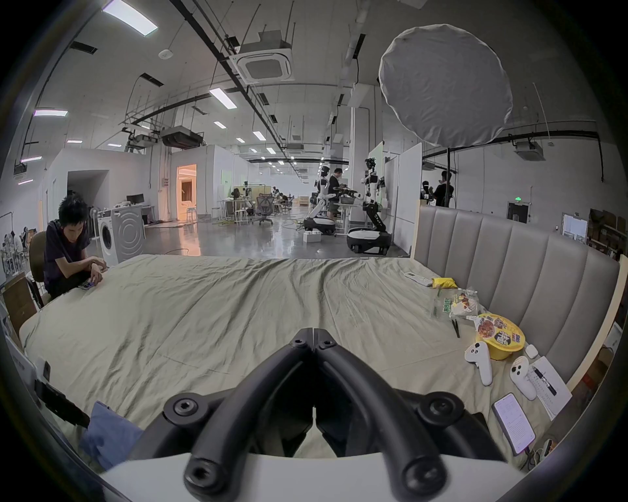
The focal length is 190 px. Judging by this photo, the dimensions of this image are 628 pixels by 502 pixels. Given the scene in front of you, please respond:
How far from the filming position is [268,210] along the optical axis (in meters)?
5.111

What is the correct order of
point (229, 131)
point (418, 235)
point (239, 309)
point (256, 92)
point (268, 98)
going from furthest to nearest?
1. point (229, 131)
2. point (268, 98)
3. point (256, 92)
4. point (418, 235)
5. point (239, 309)

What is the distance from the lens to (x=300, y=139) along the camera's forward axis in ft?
22.511

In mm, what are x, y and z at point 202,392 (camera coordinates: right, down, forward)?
(-217, 275, 250)

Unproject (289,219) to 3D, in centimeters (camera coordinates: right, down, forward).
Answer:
(-79.7, -103.7, 593.3)

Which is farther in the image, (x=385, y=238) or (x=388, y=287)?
(x=385, y=238)

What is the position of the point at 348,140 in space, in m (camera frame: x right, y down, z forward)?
(1.310, -4.254, 6.206)

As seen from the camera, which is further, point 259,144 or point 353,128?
point 259,144

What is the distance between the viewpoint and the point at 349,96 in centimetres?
483.0

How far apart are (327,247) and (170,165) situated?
737.5 centimetres

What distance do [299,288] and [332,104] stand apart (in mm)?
7100

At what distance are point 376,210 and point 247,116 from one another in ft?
20.927

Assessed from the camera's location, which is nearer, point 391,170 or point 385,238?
point 385,238

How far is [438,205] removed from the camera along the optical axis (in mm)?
3317

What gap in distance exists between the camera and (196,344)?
1.215 ft

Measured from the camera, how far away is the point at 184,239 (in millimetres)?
3709

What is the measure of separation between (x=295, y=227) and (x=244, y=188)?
307.0 cm

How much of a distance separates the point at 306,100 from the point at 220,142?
12.794 feet

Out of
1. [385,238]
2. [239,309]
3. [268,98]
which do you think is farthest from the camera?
[268,98]

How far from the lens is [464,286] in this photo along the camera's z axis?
0.635m

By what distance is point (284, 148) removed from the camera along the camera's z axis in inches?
266.16

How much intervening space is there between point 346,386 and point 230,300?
2.050 ft

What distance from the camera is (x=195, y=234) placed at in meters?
4.142
